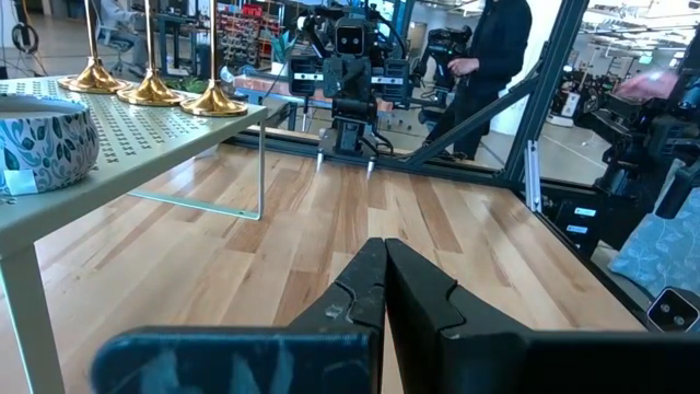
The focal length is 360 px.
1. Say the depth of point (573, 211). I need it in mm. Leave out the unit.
785
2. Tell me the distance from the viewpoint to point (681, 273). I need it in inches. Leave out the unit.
82.9
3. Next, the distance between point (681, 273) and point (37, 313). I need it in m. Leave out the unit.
2.908
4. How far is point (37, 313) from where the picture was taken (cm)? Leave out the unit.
16.2
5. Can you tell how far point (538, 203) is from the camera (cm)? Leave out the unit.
68.9
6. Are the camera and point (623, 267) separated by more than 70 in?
Yes
